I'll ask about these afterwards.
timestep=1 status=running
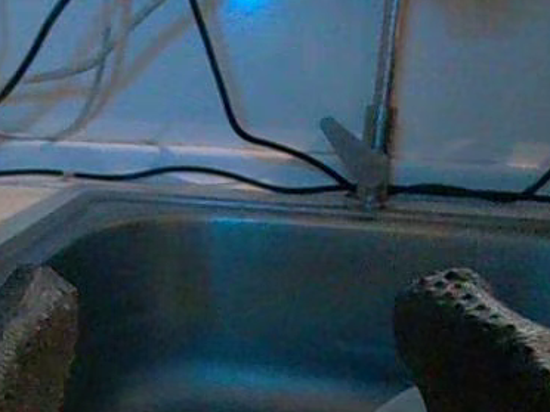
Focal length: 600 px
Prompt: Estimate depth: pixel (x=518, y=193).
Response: Close to 22.8 inches.

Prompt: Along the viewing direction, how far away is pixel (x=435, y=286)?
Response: The camera is 3.8 inches from pixel (x=435, y=286).

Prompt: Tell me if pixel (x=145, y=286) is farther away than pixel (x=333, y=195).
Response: No

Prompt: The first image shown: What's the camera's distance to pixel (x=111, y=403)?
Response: About 17.8 inches from the camera.

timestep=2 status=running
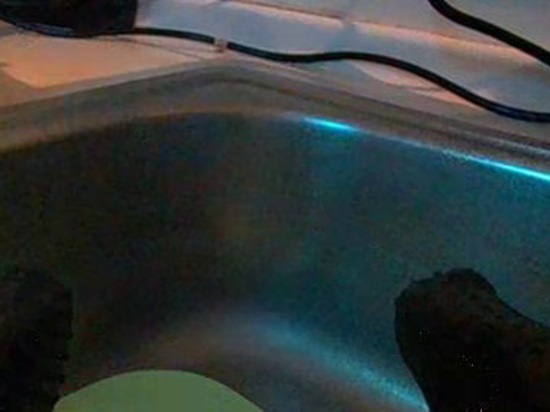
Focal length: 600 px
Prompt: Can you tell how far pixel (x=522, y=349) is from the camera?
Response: The camera is 3.1 inches from pixel (x=522, y=349).

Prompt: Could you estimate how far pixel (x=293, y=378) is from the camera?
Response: I'd estimate 14.6 inches.

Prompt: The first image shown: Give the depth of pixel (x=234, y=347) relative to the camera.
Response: Somewhere near 20.5 inches.

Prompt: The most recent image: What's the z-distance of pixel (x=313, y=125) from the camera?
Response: About 14.1 inches from the camera.

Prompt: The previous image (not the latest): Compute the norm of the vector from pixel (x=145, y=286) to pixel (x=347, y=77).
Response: Just about 10.4 inches.

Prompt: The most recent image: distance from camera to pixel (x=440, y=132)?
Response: 13.6 inches, roughly.

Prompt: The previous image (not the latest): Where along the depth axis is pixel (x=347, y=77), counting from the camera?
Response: 22.2 inches from the camera.

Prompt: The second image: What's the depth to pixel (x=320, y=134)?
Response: Around 14.1 inches.

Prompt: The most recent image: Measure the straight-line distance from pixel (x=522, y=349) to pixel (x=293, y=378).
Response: They're about 12.1 inches apart.

